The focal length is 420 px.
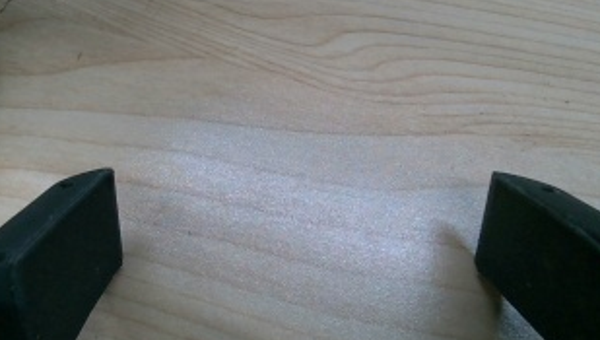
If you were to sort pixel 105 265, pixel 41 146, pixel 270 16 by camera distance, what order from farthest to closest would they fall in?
1. pixel 270 16
2. pixel 41 146
3. pixel 105 265

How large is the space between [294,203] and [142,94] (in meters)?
0.041

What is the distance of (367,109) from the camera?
93mm

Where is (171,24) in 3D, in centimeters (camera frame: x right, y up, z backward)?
(-3.1, 3.6, -10.0)

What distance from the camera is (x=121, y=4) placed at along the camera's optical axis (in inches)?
4.00

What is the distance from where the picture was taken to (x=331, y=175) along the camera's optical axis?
84 mm

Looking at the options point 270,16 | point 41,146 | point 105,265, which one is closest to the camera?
point 105,265

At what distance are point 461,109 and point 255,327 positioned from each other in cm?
6.3

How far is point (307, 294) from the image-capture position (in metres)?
0.073

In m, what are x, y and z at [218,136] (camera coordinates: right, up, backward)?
(-0.017, 0.007, -0.086)

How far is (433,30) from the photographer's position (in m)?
0.106

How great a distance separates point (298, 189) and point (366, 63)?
1.44 inches

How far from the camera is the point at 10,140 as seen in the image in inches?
3.20

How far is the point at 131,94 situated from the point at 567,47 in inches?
4.08

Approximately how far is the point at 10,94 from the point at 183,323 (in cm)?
6.4

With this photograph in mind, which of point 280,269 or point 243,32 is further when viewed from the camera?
point 243,32

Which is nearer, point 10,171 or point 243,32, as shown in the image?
point 10,171

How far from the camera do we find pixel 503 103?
9.7 cm

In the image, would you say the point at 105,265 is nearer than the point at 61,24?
Yes

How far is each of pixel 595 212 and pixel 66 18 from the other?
112 millimetres

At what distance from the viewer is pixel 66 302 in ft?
0.164

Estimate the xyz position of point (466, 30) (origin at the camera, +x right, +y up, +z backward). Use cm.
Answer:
(4.1, 3.4, -10.7)

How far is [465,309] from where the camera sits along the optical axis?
0.246ft
